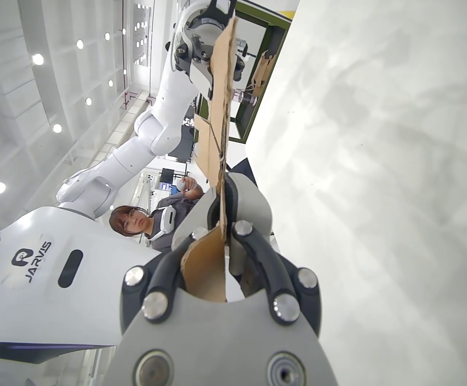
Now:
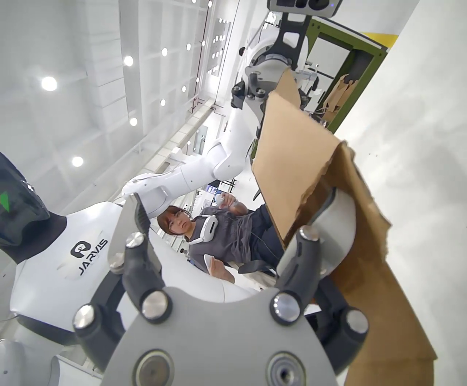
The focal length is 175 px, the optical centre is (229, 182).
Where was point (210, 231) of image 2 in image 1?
[169, 222]
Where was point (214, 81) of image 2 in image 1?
[144, 71]
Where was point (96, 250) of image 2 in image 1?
[40, 254]
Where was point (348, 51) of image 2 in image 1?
[265, 28]
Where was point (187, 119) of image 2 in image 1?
[121, 117]
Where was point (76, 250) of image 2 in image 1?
[18, 259]
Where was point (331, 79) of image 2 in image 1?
[254, 58]
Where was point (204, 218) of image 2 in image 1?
[161, 210]
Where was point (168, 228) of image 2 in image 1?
[123, 229]
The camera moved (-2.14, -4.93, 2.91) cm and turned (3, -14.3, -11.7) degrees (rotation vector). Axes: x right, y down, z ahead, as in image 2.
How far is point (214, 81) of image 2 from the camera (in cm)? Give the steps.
Match in image 1: (144, 71)
Lens distortion: small
With the camera's turn undone = (144, 71) rotated by (-3, 14.3, 11.7) degrees = (215, 81)
Shift in x = 215 - 214 = 1 px, too small to triangulate
Depth by eye ~ 700.0 cm
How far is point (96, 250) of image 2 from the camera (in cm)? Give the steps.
Match in image 1: (40, 254)
Lens distortion: too large to triangulate
Depth by eye ~ 32.1 cm
